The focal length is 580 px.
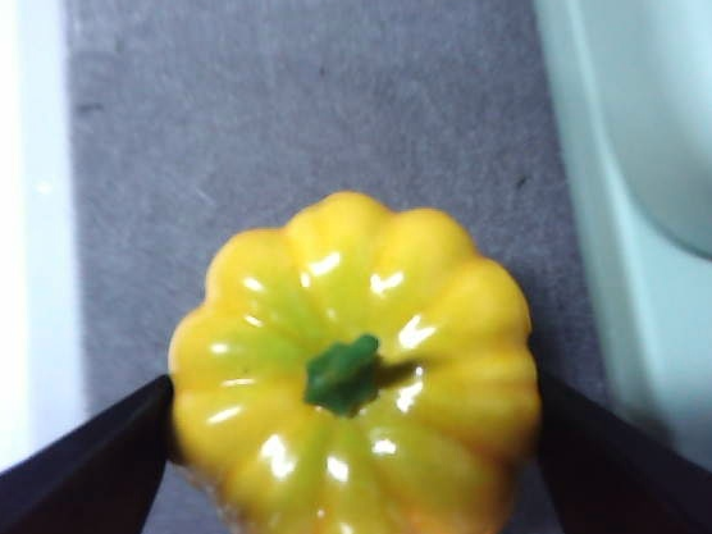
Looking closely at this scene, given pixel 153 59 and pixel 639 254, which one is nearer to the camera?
pixel 639 254

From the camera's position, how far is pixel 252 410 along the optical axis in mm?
108

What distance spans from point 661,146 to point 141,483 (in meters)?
0.110

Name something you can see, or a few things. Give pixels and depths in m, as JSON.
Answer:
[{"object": "pumpkin", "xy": [443, 320], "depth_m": 0.112}]

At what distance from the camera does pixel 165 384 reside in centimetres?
11.6

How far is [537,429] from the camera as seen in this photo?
0.359 feet

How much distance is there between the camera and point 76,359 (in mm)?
179

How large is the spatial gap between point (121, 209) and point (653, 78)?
0.154 metres

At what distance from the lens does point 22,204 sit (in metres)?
0.189

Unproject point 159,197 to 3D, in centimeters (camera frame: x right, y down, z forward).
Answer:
(-6.3, -2.2, 18.5)

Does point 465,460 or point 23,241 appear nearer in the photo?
point 465,460

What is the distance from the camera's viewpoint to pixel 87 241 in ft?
0.606

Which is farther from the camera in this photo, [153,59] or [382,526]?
[153,59]

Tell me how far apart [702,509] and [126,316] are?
0.157 m

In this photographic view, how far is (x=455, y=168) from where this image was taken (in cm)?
17.9

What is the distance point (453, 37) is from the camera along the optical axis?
18.7 centimetres

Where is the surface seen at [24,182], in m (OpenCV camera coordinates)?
(-0.109, -0.028, 0.190)

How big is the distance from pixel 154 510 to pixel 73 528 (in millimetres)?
92
